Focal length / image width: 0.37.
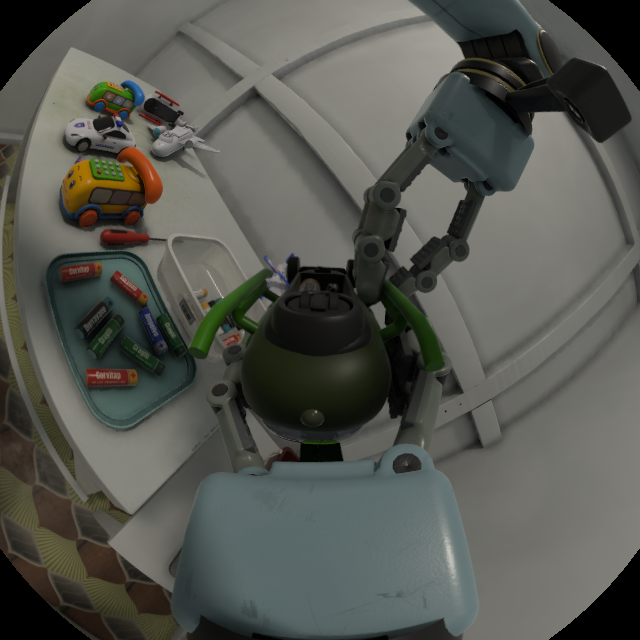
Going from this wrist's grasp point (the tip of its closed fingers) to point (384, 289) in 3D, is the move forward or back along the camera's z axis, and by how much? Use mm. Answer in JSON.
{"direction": "back", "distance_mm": 20}

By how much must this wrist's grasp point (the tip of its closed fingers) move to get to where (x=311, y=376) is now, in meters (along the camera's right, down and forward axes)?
(-0.005, 0.007, -0.075)

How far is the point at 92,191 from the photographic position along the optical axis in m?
0.140

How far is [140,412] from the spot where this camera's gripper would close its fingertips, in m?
0.174

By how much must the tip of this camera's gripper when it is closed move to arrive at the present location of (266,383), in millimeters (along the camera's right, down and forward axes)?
(-20, 10, -74)

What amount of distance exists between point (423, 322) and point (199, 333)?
7.6cm

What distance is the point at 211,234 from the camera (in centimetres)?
41.5

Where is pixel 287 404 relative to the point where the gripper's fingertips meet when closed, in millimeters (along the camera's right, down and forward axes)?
(-13, 16, -76)

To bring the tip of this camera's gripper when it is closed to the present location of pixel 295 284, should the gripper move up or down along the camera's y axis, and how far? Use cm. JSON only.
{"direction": "up", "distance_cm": 3.1}

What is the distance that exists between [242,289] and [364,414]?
0.075 m

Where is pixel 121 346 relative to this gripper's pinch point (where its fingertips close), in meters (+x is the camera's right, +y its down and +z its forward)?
(-0.180, 0.014, 0.013)

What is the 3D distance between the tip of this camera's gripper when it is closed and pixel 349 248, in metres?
0.456

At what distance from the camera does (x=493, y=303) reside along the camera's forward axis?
49.9cm

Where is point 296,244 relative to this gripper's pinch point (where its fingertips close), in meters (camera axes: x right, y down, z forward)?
(-0.063, -0.203, 0.437)

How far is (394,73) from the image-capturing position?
39.8cm

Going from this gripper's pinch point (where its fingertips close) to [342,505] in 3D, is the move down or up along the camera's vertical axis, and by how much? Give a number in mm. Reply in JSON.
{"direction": "down", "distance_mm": 30}

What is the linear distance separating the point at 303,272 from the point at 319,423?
0.387 ft

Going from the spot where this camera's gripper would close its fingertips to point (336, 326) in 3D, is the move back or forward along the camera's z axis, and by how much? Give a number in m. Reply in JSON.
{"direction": "back", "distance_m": 0.073}

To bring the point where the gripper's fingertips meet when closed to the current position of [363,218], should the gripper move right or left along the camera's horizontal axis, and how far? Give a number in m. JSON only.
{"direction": "right", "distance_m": 0.025}

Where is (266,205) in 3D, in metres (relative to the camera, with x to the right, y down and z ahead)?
(-0.144, -0.308, 0.576)
